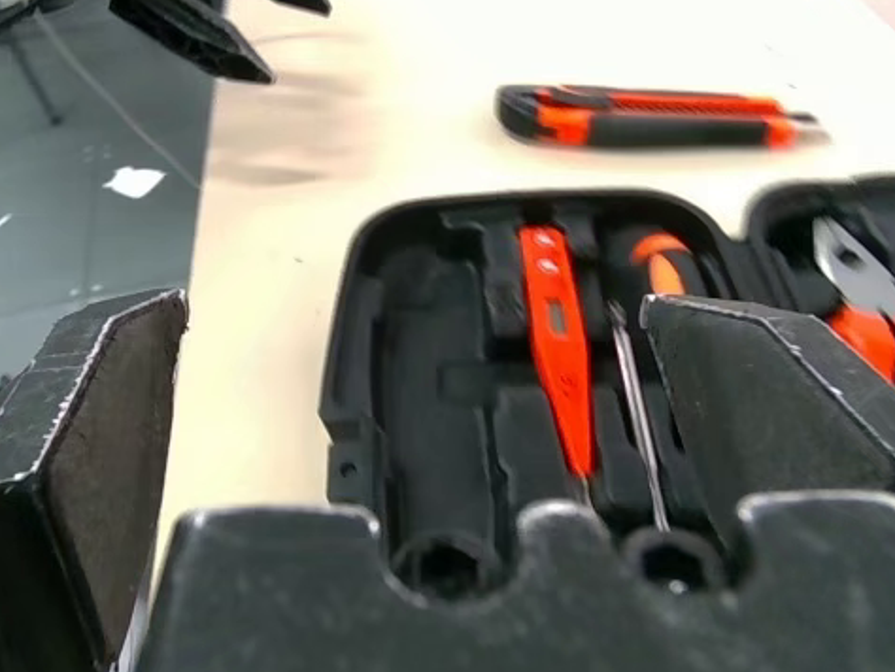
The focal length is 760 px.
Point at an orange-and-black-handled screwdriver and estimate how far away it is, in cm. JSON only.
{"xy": [554, 301], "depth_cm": 26.5}
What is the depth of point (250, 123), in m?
0.392
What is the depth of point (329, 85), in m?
0.413
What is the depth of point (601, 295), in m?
0.273
